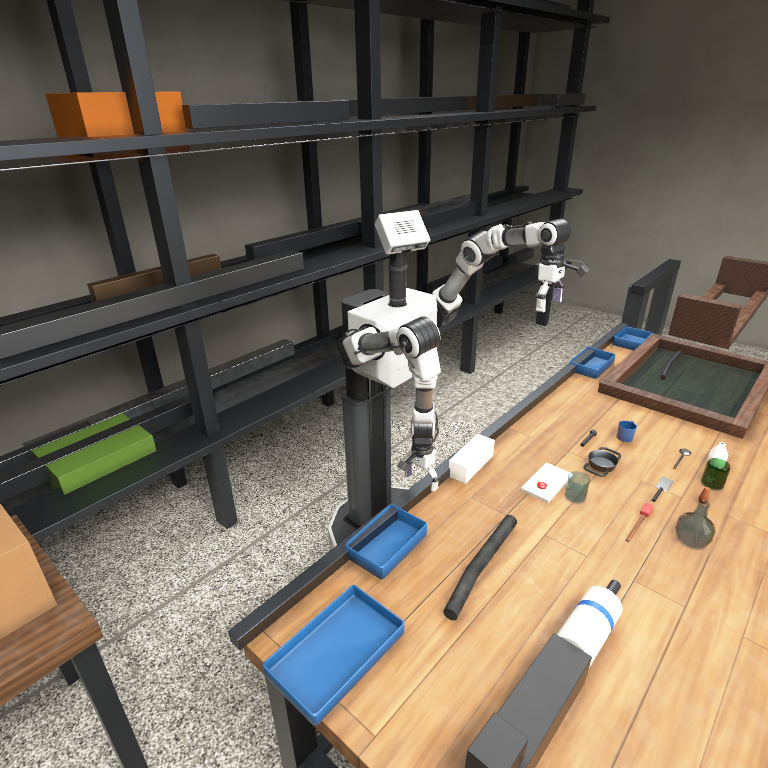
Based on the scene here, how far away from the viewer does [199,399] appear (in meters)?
2.434

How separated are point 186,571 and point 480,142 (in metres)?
3.108

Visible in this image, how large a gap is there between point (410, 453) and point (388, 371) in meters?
0.358

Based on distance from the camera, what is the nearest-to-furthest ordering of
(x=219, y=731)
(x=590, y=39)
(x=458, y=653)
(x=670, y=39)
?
(x=458, y=653) → (x=219, y=731) → (x=670, y=39) → (x=590, y=39)

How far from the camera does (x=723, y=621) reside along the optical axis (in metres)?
1.332

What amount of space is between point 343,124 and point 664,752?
8.236 ft

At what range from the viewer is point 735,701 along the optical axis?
1.159 metres

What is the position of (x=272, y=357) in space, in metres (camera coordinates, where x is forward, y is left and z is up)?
(3.167, 0.662, 0.157)

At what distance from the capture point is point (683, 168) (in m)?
4.551

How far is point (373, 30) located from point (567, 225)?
1.700m

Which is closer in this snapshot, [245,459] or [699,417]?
[699,417]

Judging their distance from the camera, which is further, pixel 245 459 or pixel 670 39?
pixel 670 39

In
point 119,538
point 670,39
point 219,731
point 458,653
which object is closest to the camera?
point 458,653

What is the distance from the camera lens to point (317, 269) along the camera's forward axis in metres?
2.661

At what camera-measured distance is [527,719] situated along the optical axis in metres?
1.027

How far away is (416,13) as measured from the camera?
3.182 metres

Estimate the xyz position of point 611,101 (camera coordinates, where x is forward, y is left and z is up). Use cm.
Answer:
(472.5, -201.6, 250.3)

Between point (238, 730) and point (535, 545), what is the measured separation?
1.293 meters

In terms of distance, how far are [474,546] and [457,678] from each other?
1.352 feet

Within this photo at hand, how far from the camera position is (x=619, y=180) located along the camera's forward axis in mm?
4919

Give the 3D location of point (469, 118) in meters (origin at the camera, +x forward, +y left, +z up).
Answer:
(3.164, -0.507, 1.575)

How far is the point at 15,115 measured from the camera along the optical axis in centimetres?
224.8

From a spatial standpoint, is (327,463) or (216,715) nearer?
(216,715)
